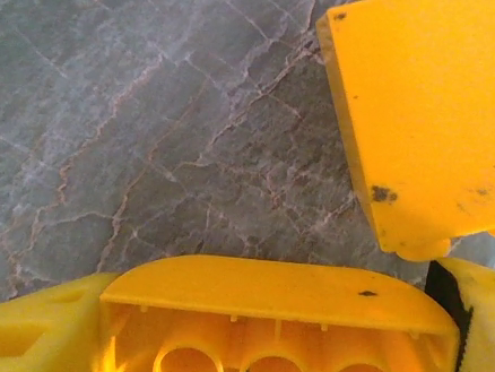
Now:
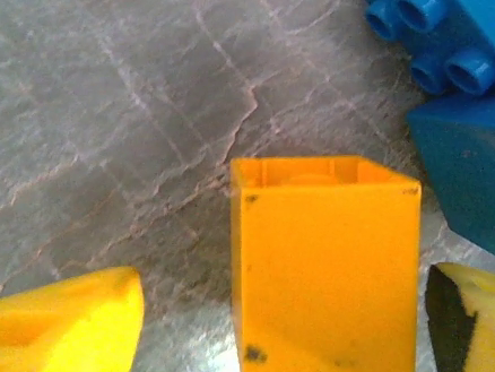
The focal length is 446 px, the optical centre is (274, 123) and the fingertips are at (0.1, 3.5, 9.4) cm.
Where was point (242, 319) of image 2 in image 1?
[360, 158]
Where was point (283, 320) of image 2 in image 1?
[407, 149]
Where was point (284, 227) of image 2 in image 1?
[384, 41]
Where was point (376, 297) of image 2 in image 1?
out of view
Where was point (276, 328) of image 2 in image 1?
[401, 159]
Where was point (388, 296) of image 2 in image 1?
out of view
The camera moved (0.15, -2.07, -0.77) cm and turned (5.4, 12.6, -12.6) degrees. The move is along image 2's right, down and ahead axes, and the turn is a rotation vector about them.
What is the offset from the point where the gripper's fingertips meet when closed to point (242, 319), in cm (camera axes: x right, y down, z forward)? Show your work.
In image 1: (360, 158)
Lens distortion: small
Without the rotation = (360, 158) rotated by (-5.4, -12.6, 12.6) degrees = (248, 207)
Disparity in y = 207 − 319 = -112 px
Pixels from centre = 207 − 123 = 84 px
Depth = (focal length × move down − pixels from centre × move ahead) / disparity = (446 × (-2.07) − 84 × (-0.77)) / (-112) = (-923.22 − (-64.68)) / (-112) = -858.54 / (-112) = 7.7 cm
Right of the camera = (x − centre x) × depth / focal length = (242 − 274) × 7.7 / 446 = -0.6 cm
Down from the camera = (y − centre y) × depth / focal length = (319 − 123) × 7.7 / 446 = 3.4 cm
Offset = (right, down, depth) − fingertips = (-0.6, 3.4, 7.7) − (0.1, 3.5, 9.4) = (-0.7, -0.1, -1.7) cm
Would closing now pinch that exact spot? yes
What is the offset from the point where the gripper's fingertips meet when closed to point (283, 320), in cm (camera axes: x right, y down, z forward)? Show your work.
In image 1: (407, 149)
Lens distortion: small
Without the rotation = (407, 149) rotated by (-5.4, -12.6, 12.6) degrees = (294, 207)
Disparity in y = 207 − 320 = -113 px
Pixels from centre = 207 − 123 = 84 px
Depth = (focal length × move down − pixels from centre × move ahead) / disparity = (446 × (-2.07) − 84 × (-0.77)) / (-113) = (-923.22 − (-64.68)) / (-113) = -858.54 / (-113) = 7.6 cm
Right of the camera = (x − centre x) × depth / focal length = (283 − 274) × 7.6 / 446 = 0.2 cm
Down from the camera = (y − centre y) × depth / focal length = (320 − 123) × 7.6 / 446 = 3.4 cm
Offset = (right, down, depth) − fingertips = (0.2, 3.4, 7.6) − (0.1, 3.5, 9.4) = (0.1, -0.1, -1.8) cm
Would closing now pinch that exact spot? yes
